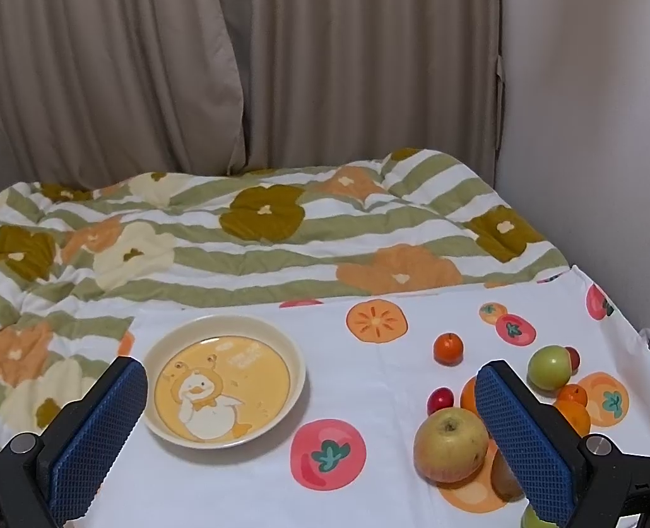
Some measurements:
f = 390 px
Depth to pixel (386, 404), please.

around 403 mm

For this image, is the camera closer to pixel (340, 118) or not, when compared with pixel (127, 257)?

no

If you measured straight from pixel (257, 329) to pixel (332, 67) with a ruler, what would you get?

around 1154 mm

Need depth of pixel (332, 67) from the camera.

around 1297 mm

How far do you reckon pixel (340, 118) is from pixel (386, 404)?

around 1225 mm

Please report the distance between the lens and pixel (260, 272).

around 929 mm

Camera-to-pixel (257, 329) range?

around 475 mm

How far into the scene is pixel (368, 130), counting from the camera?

around 1453 mm

